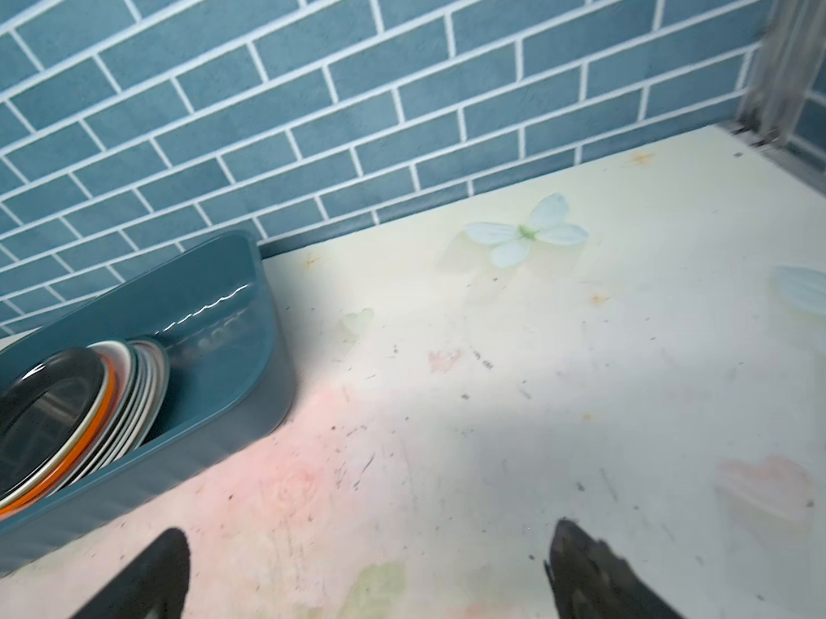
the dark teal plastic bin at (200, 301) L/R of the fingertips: left
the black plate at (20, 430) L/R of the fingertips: left
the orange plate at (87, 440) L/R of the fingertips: left
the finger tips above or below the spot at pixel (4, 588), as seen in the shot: above
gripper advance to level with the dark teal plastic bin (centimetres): 37.0
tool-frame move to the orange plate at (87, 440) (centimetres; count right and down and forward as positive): [-23.0, 14.0, 18.9]
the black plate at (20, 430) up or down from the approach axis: down
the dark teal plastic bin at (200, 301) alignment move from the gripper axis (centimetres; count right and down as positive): [-19.2, 9.9]
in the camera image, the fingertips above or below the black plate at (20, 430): below
